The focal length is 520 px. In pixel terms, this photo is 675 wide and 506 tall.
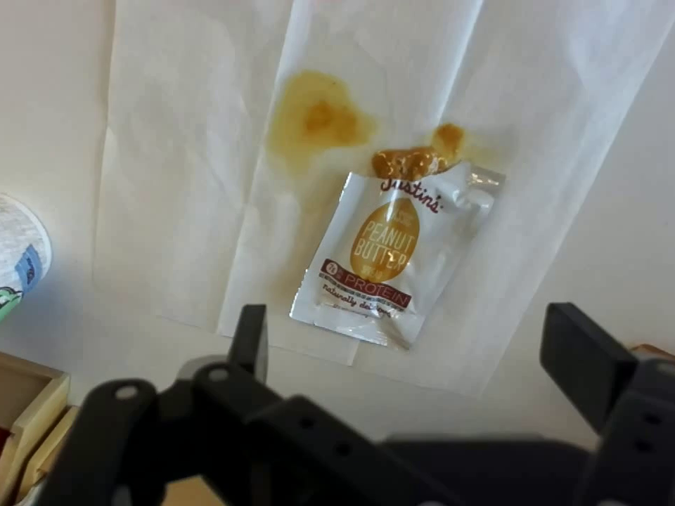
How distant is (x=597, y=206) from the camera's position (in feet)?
0.885

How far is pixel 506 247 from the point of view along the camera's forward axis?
0.923ft

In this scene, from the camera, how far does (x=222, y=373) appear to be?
11.3cm

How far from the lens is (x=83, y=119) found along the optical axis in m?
0.267

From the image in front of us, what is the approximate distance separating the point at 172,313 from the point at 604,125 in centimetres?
25.4

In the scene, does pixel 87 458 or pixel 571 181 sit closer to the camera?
pixel 87 458

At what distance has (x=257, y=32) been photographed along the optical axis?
246mm

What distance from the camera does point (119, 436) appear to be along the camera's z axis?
91 millimetres

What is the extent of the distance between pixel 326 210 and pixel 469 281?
0.089 metres

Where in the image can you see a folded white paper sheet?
[174, 211]

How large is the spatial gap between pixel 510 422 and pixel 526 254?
11.6 cm

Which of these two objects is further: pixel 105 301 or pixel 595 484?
pixel 105 301

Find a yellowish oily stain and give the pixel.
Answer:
[315, 122]

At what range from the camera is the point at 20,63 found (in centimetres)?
25.7

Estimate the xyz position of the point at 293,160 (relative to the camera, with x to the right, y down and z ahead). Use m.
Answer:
(-0.023, -0.048, 0.269)

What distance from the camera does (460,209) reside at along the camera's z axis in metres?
0.271

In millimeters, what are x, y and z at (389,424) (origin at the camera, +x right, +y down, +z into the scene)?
(34, 111, 336)

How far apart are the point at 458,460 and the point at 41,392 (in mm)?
306

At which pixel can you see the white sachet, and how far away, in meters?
(378, 303), 0.289 meters
